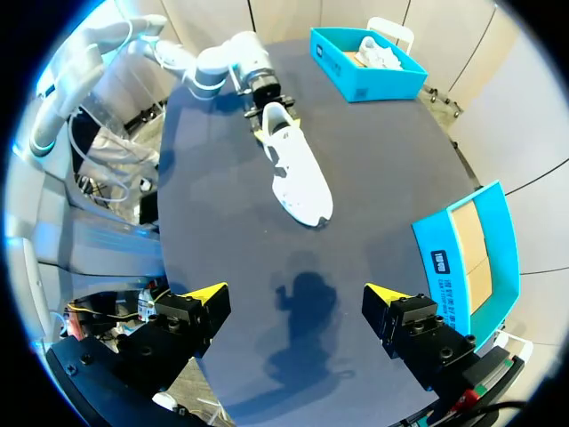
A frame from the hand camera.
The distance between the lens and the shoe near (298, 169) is 0.359 m.
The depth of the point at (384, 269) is 0.385 m.
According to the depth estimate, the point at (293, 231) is 0.413 m from the camera.
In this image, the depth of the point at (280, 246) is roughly 0.407 m.
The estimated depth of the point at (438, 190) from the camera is 0.421 m.
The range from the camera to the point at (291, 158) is 0.361 m.
